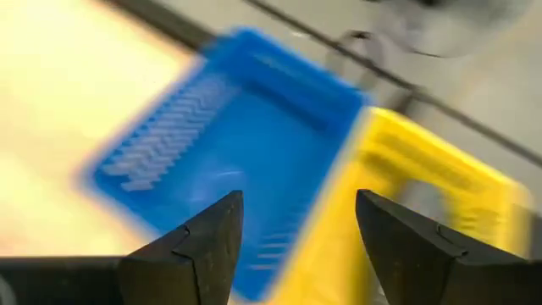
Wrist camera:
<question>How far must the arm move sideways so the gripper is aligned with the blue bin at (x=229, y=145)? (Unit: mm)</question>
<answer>Left: 46 millimeters.</answer>
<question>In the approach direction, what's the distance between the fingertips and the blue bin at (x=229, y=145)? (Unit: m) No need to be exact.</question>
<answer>0.12 meters.</answer>
